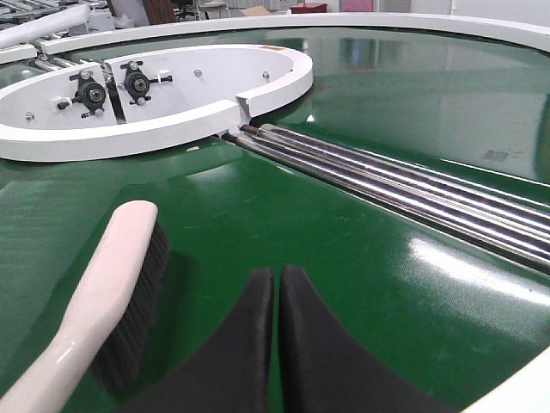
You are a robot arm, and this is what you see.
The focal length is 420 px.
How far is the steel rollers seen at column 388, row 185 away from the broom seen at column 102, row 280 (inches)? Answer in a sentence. The broom seen at column 102, row 280 lies at a distance from the steel rollers seen at column 388, row 185 of about 12.4 inches.
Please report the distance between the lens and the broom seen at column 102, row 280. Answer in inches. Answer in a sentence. The depth at the broom seen at column 102, row 280 is 10.7 inches.
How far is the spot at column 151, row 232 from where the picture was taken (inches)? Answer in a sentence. In camera coordinates, the spot at column 151, row 232 has a depth of 13.2 inches.
